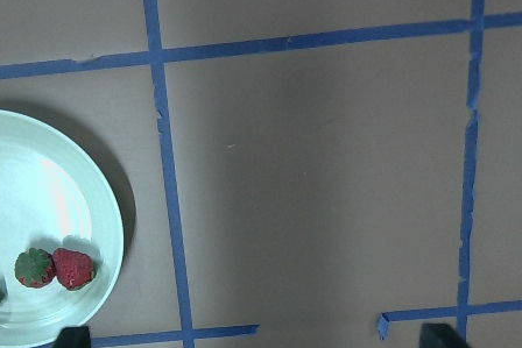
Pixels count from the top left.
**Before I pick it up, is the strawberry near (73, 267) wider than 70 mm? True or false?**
false

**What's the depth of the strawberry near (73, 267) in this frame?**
0.425 m

